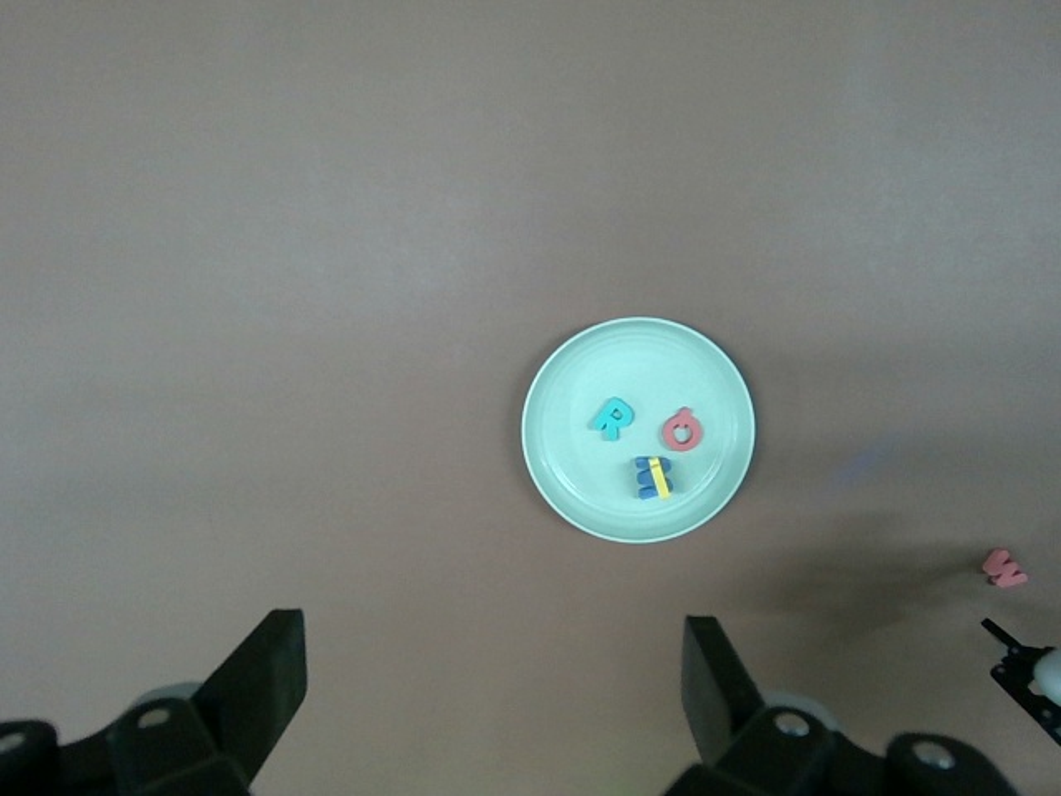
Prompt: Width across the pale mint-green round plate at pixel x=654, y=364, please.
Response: 7.8 inches

